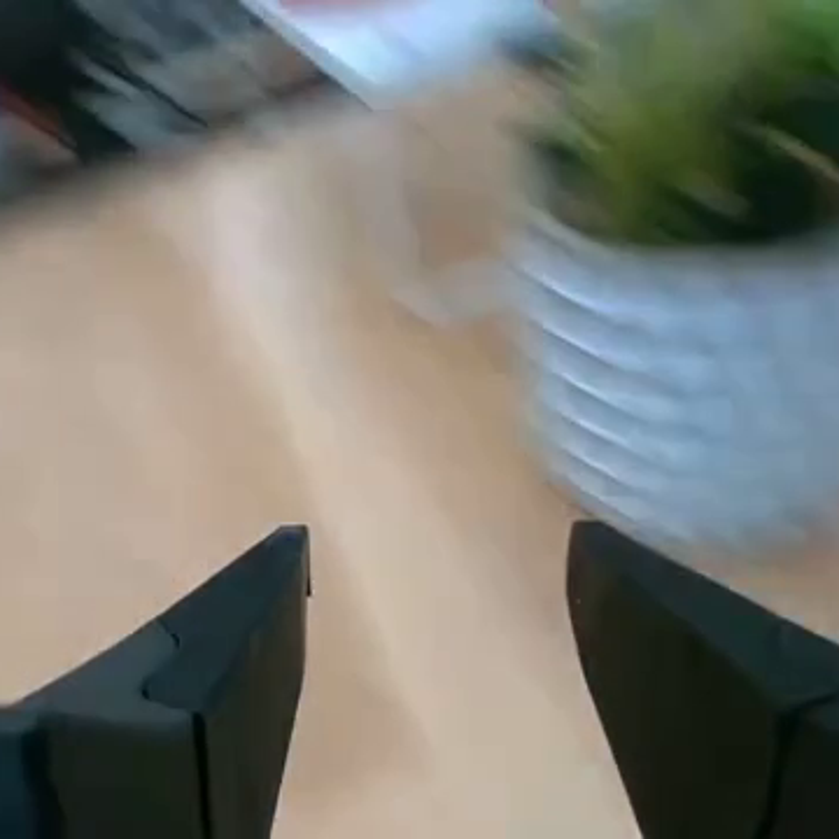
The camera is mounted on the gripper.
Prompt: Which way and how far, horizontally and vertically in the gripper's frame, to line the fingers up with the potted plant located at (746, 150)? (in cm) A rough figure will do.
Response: 9 centimeters right, 5 centimeters up

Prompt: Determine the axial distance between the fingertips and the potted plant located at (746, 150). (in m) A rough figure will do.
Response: 0.11 meters

